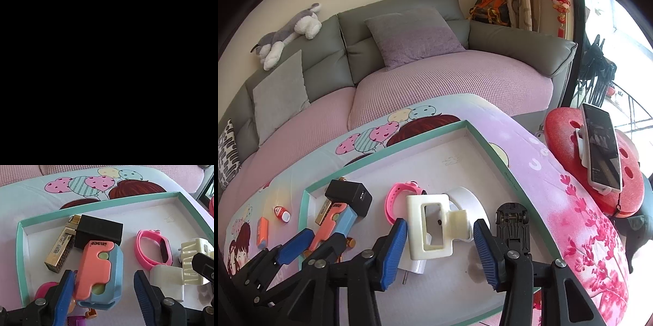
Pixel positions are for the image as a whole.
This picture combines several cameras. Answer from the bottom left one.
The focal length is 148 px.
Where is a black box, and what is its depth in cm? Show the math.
Location: (99, 229)
Opposite edges: (76, 230), (121, 239)
Size in pixels = √((121 − 76)² + (239 − 230)²) = 46 px
Actual size ≈ 5.0 cm
Depth = focal length × actual size ÷ size in pixels = 148 × 5.0 ÷ 46 = 16.1 cm
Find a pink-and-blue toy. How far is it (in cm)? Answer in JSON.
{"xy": [101, 275], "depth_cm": 12.4}
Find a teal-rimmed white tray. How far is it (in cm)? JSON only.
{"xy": [20, 253], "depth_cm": 15.6}
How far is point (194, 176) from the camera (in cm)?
59.6
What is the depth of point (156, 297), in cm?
8.1
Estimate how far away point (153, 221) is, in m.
0.237
